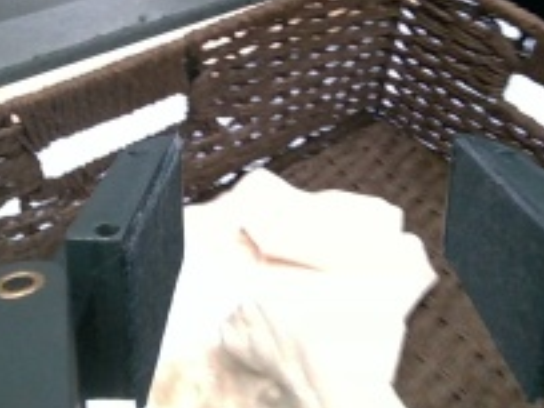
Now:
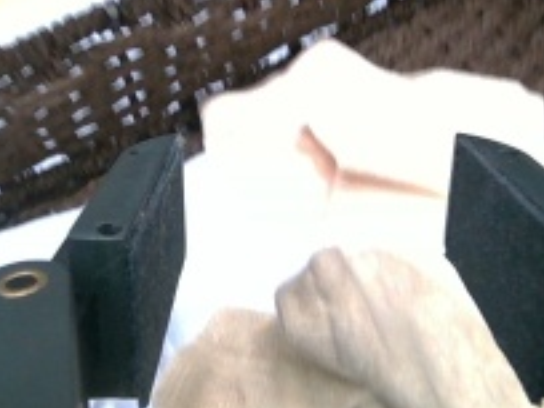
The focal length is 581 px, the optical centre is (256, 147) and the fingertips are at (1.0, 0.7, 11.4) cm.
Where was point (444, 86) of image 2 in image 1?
[337, 201]
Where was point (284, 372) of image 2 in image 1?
[224, 374]
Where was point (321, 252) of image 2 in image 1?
[245, 300]
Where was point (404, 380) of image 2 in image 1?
[290, 371]
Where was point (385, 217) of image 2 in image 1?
[291, 284]
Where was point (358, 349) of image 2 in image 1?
[264, 352]
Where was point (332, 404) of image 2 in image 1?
[250, 389]
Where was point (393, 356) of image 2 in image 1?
[285, 356]
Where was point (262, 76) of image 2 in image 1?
[216, 192]
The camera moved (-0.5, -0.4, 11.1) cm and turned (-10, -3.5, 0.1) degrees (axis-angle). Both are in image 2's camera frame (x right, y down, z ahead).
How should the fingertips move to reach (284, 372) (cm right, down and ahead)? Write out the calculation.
Same point in image 1: (224, 374)
Lens distortion: small
Corrected for the turn = (224, 374) rotated by (10, 3.5, -0.1) degrees = (261, 263)
Shift in y = 263 - 372 = -109 px
Pixels from centre = 263 - 147 = 116 px
Depth = (focal length * move down - pixels from centre * move ahead) / shift = (581 * (-0.4) - 116 * 11.1) / (-109) = (-232.4 - 1287.6) / (-109) = -1520 / (-109) = 13.9 cm
Right of the camera = (x - centre x) * depth / focal length = (284 - 256) * 13.9 / 581 = 0.7 cm
Down from the camera = (y - centre y) * depth / focal length = (372 - 147) * 13.9 / 581 = 5.4 cm
From the fingertips = (right, down, depth) - fingertips = (0.7, 5.4, 13.9) - (1.0, 0.7, 11.4) = (-0.3, 4.7, 2.5) cm
Between the fingers? no
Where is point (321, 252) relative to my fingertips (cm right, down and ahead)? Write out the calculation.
Same point in image 1: (245, 300)
Lens distortion: small
Corrected for the turn = (245, 300) rotated by (10, 3.5, -0.1) degrees = (281, 195)
Shift in y = 195 - 252 = -57 px
Pixels from centre = 195 - 147 = 48 px
Depth = (focal length * move down - pixels from centre * move ahead) / shift = (581 * (-0.4) - 48 * 11.1) / (-57) = (-232.4 - 532.8) / (-57) = -765.2 / (-57) = 13.4 cm
Right of the camera = (x - centre x) * depth / focal length = (321 - 256) * 13.4 / 581 = 1.5 cm
Down from the camera = (y - centre y) * depth / focal length = (252 - 147) * 13.4 / 581 = 2.4 cm
From the fingertips = (right, down, depth) - fingertips = (1.5, 2.4, 13.4) - (1.0, 0.7, 11.4) = (0.5, 1.7, 2.0) cm
Between the fingers? no
